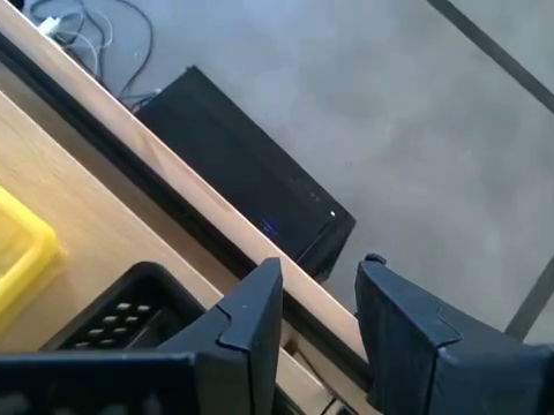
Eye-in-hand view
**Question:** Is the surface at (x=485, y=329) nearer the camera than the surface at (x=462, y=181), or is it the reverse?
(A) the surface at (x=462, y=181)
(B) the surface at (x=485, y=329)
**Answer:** B

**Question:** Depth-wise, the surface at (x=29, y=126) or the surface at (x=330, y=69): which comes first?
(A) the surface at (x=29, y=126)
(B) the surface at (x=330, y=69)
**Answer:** A

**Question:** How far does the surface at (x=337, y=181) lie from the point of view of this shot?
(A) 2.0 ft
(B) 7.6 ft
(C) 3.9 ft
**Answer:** C

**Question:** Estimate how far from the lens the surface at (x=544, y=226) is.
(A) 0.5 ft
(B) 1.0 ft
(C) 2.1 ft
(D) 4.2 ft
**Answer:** D

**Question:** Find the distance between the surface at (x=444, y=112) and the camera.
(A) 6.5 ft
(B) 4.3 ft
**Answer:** B

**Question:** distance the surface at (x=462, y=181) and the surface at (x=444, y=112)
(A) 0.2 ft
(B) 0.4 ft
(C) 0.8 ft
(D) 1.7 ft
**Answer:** C

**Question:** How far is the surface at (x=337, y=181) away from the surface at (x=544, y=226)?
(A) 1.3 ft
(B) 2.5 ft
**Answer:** B

